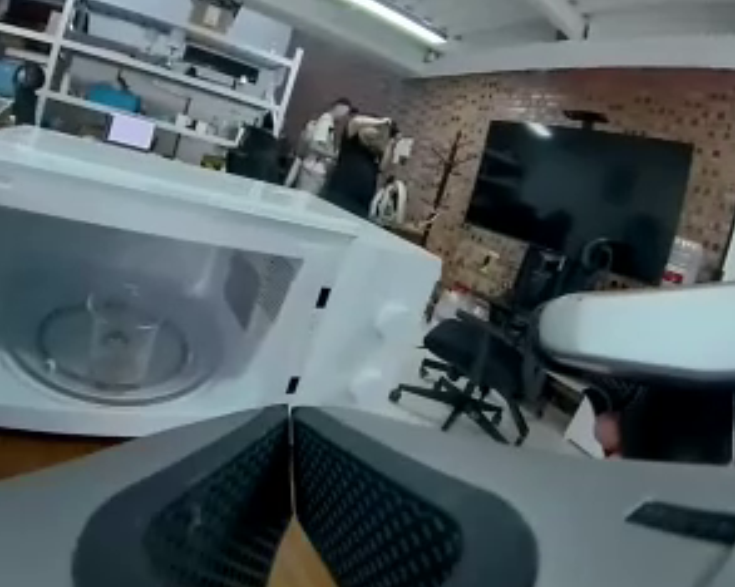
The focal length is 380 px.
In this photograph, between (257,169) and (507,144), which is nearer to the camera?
(257,169)

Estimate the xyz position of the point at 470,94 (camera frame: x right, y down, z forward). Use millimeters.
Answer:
(1090, -1940, 3453)

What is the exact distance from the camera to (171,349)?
40.1 cm

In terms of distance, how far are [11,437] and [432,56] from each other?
4.805m

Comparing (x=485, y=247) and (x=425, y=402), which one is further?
(x=485, y=247)

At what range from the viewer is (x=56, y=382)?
0.277 meters

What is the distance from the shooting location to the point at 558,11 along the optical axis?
2.289 metres

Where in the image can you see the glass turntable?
(116,342)

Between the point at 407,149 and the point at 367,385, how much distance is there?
13.001 feet

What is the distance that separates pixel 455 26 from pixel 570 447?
3873mm

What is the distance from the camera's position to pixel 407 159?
404.7 centimetres

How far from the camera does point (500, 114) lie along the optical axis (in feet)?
10.381

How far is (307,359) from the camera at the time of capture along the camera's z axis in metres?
0.365

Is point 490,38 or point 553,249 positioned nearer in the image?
point 553,249

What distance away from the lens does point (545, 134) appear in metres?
2.108

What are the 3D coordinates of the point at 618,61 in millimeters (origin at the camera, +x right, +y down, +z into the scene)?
(1968, -1620, 2331)

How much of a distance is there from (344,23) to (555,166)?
2.706 meters

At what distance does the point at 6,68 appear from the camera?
1330 mm
